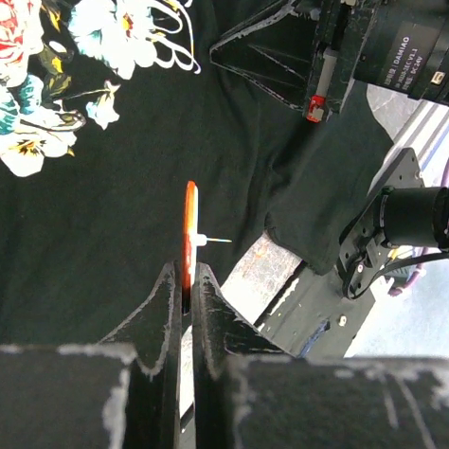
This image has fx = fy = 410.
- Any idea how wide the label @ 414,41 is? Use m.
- Maybe 0.018 metres.
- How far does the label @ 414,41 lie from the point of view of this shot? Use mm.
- I'd estimate 204 millimetres.
